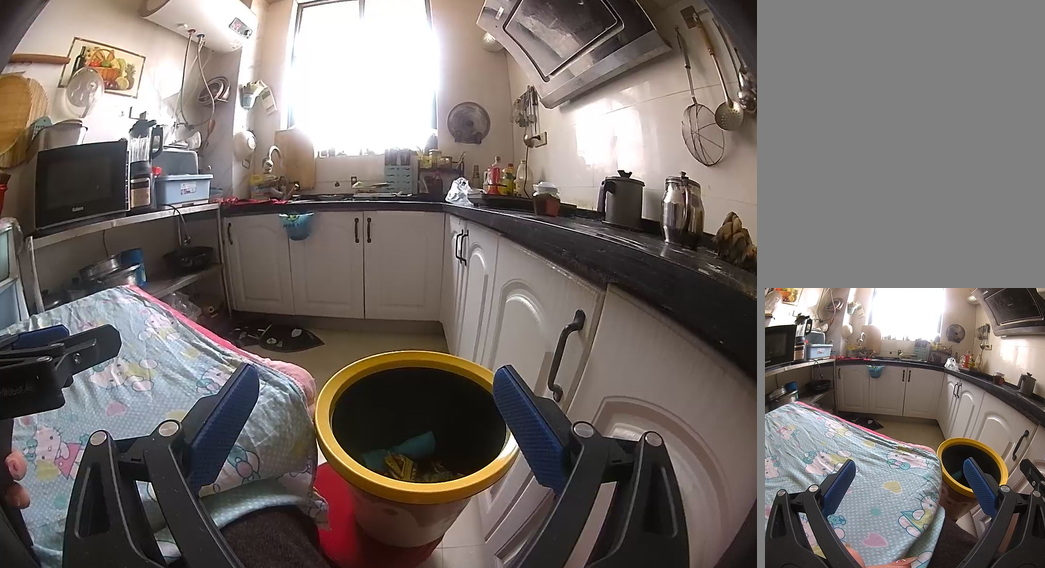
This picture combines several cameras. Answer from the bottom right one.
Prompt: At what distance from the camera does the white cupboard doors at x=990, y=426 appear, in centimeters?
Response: roughly 55.8 cm

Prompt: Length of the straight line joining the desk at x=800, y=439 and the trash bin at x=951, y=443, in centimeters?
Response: roughly 50.4 cm

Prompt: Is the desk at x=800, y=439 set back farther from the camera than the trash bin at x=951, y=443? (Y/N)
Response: N

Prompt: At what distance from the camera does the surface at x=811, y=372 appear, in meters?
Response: roughly 1.253 m

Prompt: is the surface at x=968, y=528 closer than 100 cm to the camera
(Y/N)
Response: Y

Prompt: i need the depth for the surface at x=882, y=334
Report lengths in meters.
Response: roughly 1.614 m

